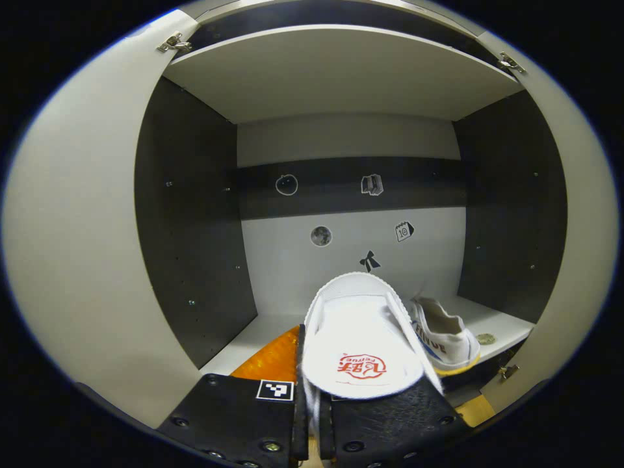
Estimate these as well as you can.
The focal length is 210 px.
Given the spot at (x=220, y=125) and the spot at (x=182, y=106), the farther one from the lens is the spot at (x=220, y=125).
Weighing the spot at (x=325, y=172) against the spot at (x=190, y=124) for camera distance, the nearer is the spot at (x=190, y=124).
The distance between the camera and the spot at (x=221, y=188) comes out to 334 mm.
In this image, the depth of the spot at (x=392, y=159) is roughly 373 mm.
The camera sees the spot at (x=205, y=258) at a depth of 273 mm.
